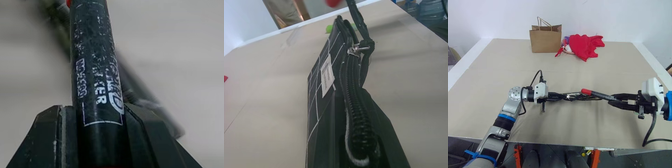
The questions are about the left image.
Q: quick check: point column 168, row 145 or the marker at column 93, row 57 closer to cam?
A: point column 168, row 145
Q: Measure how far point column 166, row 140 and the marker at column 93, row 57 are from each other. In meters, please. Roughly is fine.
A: 0.04
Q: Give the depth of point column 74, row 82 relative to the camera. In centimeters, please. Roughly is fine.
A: 10
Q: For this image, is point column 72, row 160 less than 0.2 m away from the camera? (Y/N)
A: Y
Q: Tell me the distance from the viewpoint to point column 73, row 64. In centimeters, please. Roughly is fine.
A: 10
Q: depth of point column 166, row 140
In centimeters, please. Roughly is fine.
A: 7
